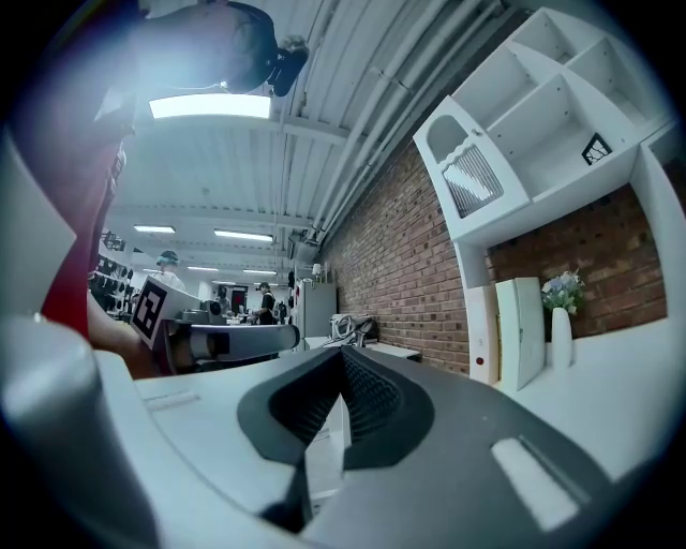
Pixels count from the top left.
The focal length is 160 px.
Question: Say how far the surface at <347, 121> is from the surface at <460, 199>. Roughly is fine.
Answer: 1.7 m

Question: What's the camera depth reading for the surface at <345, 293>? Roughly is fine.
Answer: 2.4 m

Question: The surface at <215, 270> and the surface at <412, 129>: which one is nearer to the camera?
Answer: the surface at <412, 129>

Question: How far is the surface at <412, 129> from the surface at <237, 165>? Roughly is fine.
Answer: 2.2 m

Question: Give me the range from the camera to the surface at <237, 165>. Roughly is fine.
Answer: 1.8 m

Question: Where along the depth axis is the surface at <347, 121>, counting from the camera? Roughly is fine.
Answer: 1.4 m

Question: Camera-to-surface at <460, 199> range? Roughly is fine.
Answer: 0.5 m

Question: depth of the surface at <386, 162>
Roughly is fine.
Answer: 1.5 m

